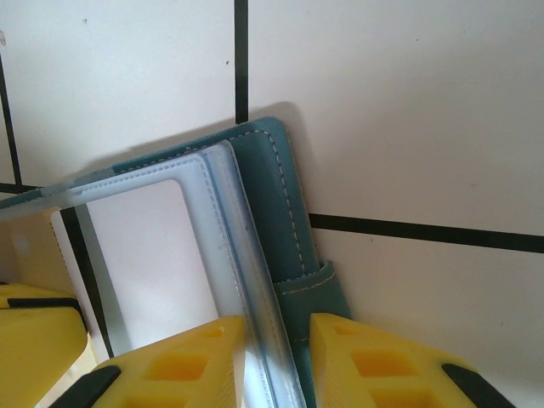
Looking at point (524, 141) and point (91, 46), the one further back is point (91, 46).
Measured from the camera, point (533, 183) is 7.2 centimetres away.
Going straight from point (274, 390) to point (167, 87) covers 9.3 centimetres.
